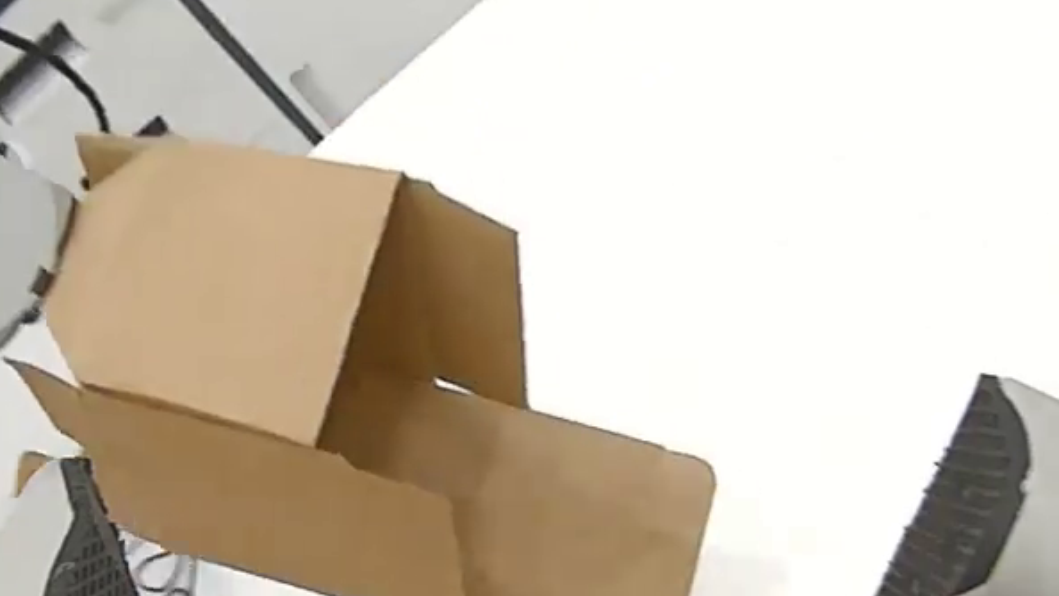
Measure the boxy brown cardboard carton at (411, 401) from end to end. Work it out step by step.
Real span ≈ 21.3 cm
Edge pixels: (49, 294), (712, 490)
Span in the image = √((712 - 49)² + (490 - 294)²) = 691 px
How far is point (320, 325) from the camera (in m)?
0.227
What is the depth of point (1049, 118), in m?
0.393
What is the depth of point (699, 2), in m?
0.604
